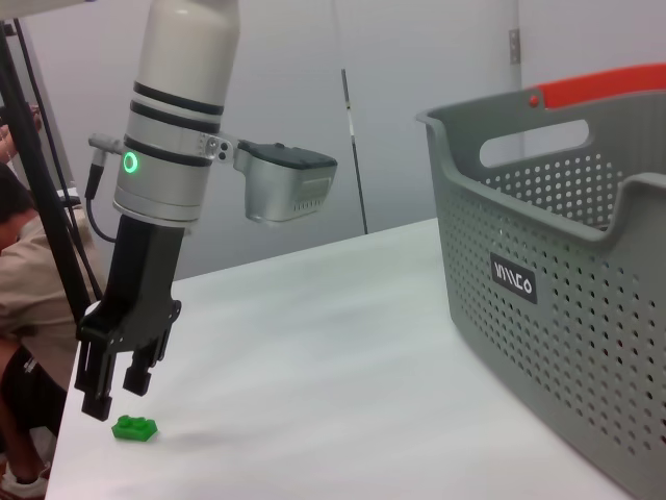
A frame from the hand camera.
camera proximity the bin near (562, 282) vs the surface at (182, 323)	The bin near (562, 282)
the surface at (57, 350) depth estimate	1.371m
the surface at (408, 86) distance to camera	0.913m
